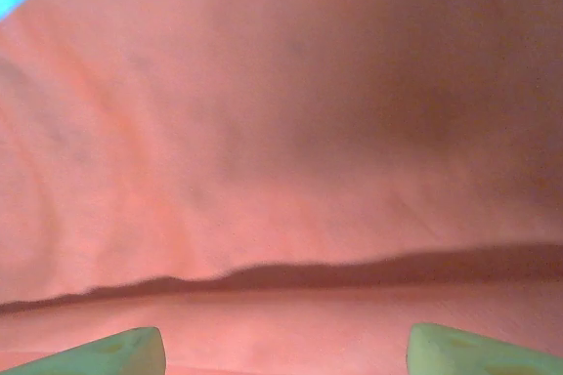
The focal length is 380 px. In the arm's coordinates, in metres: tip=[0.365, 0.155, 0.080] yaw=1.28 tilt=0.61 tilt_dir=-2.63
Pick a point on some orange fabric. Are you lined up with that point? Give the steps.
Orange fabric: pixel (193, 124)
Going straight down, the gripper lands at: (359, 281)
Error right in the image ~ -0.079 m
Error up in the image ~ 0.070 m
Image right, in the arm's axes = (cos(yaw), sin(yaw)) = (cos(1.28), sin(1.28)) = (0.287, 0.958)
Image up, in the arm's axes = (-sin(yaw), cos(yaw)) = (-0.958, 0.287)
Move = error right * image right + error up * image up = -0.079 * (0.287, 0.958) + 0.070 * (-0.958, 0.287) = (-0.090, -0.056) m
Goal = tip + move = (0.365, 0.155) + (-0.090, -0.056) = (0.275, 0.099) m
Distance to move = sqrt((-0.090)**2 + (-0.056)**2) = 0.106 m
Lined up (within 0.02 m)? 0.106 >= 0.02, so no
